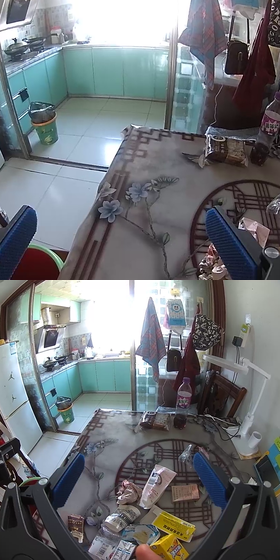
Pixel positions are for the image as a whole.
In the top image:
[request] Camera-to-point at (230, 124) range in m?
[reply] ~1.18m.
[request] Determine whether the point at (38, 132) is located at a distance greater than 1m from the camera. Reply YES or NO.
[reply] YES.
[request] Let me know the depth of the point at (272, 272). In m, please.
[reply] ~0.05m.
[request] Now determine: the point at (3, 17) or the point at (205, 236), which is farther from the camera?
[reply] The point at (3, 17).
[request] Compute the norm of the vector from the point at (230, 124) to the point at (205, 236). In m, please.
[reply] ~0.91m.
